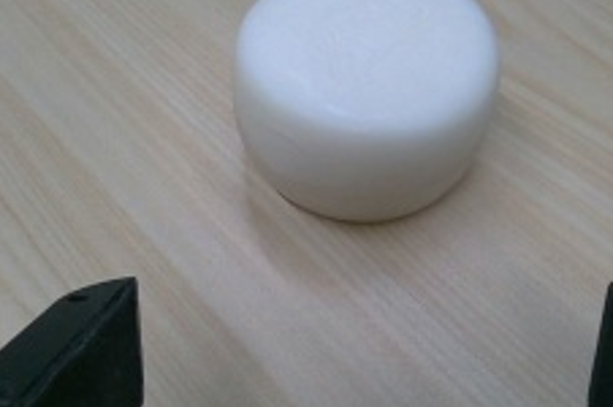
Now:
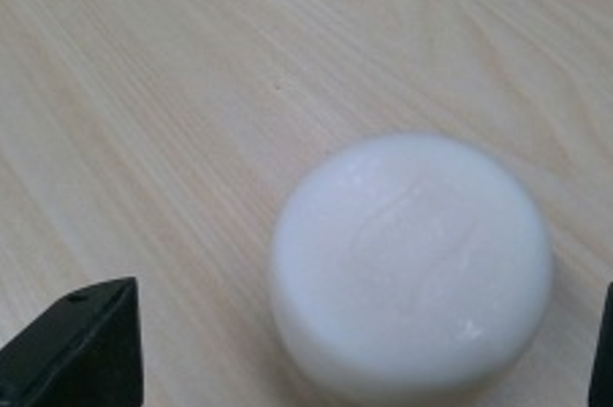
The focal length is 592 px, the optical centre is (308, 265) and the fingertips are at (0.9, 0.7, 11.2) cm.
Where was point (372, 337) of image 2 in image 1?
[336, 101]
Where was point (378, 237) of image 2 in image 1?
[338, 26]
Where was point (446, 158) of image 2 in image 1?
out of view
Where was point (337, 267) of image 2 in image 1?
[300, 50]
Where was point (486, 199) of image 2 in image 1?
[435, 0]
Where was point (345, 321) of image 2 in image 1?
[309, 85]
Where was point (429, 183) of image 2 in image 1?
out of view
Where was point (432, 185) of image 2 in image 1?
out of view
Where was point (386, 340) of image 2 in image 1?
[349, 103]
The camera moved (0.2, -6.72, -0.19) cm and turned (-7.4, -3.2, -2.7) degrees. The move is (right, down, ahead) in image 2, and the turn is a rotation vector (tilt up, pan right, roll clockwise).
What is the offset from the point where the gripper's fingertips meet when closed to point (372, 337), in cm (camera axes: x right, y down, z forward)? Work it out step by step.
In image 1: (336, 101)
Lens distortion: small
With the camera's turn undone = (336, 101) rotated by (7.4, 3.2, 2.7) degrees = (381, 17)
Parallax in y = 17 - 337 = -320 px
Pixels from centre = 17 - 265 = -248 px
Depth = (focal length * move down - pixels from centre * move ahead) / parallax = (592 * (-6.72) - (-248) * (-0.19)) / (-320) = (-3978.24 - 47.12) / (-320) = -4025.36 / (-320) = 12.6 cm
Right of the camera = (x - centre x) * depth / focal length = (372 - 308) * 12.6 / 592 = 1.4 cm
Down from the camera = (y - centre y) * depth / focal length = (337 - 265) * 12.6 / 592 = 1.5 cm
Offset = (right, down, depth) - fingertips = (1.4, 1.5, 12.6) - (0.9, 0.7, 11.2) = (0.5, 0.8, 1.4) cm
Between the fingers? maybe
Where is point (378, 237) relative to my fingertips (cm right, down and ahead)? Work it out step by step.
In image 1: (338, 26)
Lens distortion: small
With the camera's turn undone = (338, 26) rotated by (7.4, 3.2, 2.7) degrees = (388, -67)
Parallax in y = -67 - 237 = -304 px
Pixels from centre = -67 - 265 = -332 px
Depth = (focal length * move down - pixels from centre * move ahead) / parallax = (592 * (-6.72) - (-332) * (-0.19)) / (-304) = (-3978.24 - 63.08) / (-304) = -4041.32 / (-304) = 13.3 cm
Right of the camera = (x - centre x) * depth / focal length = (378 - 308) * 13.3 / 592 = 1.6 cm
Down from the camera = (y - centre y) * depth / focal length = (237 - 265) * 13.3 / 592 = -0.6 cm
Offset = (right, down, depth) - fingertips = (1.6, -0.6, 13.3) - (0.9, 0.7, 11.2) = (0.7, -1.3, 2.1) cm
Between the fingers? no
